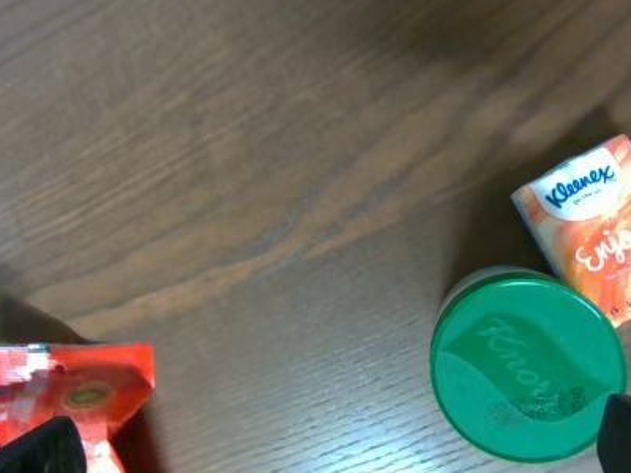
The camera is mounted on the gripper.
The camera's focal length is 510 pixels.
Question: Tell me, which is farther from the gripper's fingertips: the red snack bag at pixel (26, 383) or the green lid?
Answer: red snack bag

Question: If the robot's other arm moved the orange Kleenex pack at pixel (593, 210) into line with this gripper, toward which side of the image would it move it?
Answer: left

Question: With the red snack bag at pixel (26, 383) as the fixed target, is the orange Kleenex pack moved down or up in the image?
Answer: down

